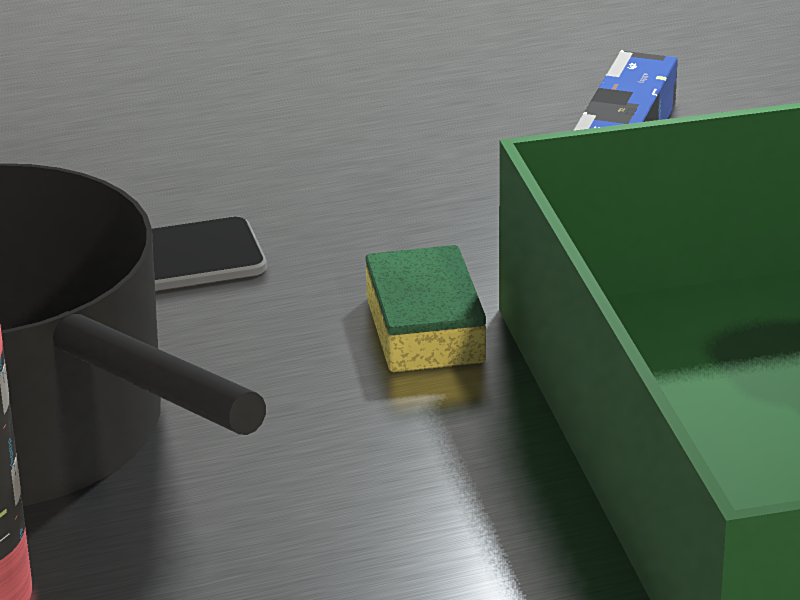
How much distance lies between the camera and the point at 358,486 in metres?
1.322

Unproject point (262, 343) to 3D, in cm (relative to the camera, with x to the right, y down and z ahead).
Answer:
(-8.5, 2.7, 145.4)

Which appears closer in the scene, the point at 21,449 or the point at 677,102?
the point at 21,449

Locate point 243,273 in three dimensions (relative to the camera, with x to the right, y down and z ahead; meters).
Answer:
(-0.101, -0.017, 1.520)

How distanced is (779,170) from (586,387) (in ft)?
0.831

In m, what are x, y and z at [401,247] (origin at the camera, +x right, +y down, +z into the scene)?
(0.001, -0.035, 1.554)

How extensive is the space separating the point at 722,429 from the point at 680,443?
22.3cm

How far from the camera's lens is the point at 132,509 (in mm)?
1307

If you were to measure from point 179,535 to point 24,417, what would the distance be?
10.6cm

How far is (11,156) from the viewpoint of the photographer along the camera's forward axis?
167.7 centimetres

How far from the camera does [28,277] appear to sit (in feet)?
4.763

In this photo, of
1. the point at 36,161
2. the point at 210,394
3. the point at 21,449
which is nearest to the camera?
the point at 210,394

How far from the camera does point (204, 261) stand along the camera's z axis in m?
1.526

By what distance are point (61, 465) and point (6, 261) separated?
188 mm

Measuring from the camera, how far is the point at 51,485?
131.2 centimetres

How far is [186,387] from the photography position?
116.6 centimetres

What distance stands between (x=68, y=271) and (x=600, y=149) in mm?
333

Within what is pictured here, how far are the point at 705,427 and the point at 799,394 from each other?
0.222ft

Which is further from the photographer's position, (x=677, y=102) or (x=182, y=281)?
(x=677, y=102)

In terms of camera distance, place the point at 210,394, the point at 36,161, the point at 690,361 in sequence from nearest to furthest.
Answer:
the point at 210,394 → the point at 690,361 → the point at 36,161

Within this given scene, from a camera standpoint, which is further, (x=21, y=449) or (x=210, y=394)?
(x=21, y=449)

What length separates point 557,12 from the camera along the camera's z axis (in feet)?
6.149

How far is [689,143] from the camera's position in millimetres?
1446
